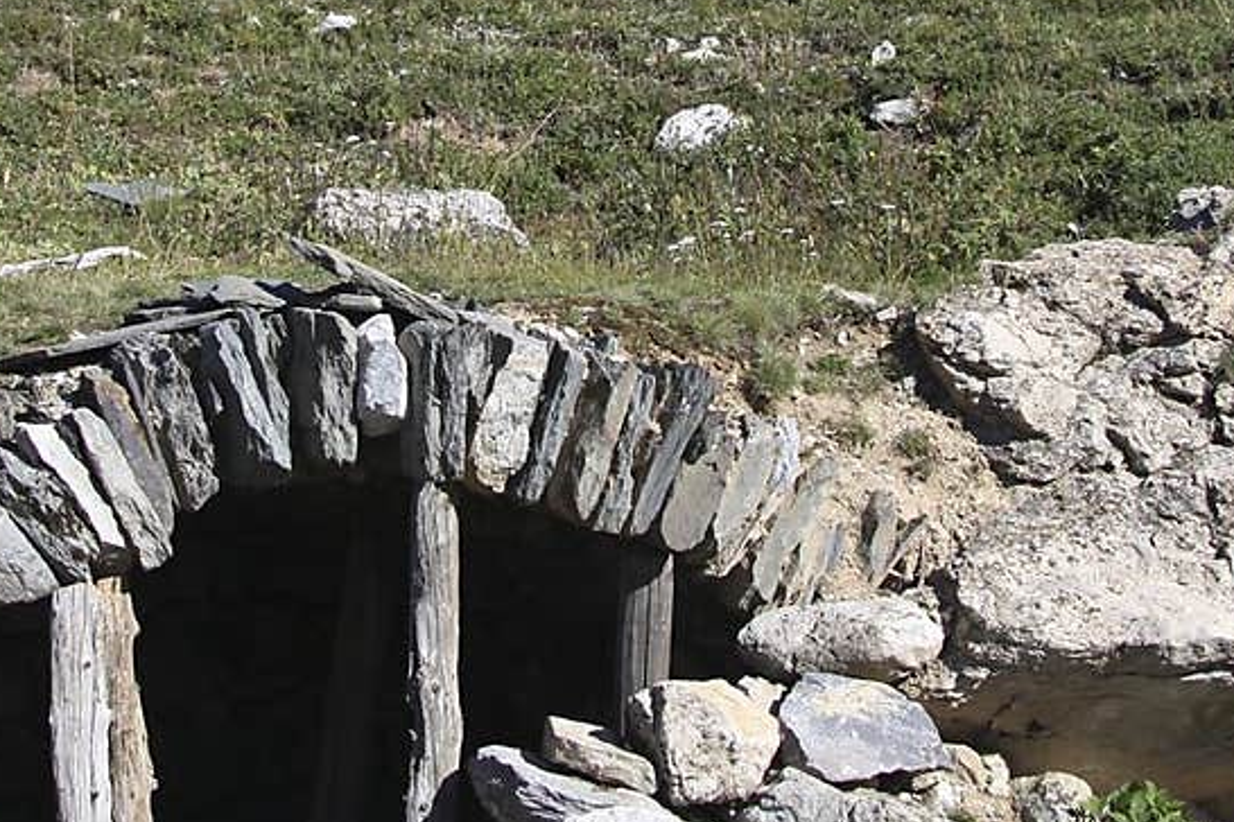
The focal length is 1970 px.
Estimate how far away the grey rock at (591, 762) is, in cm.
663.7
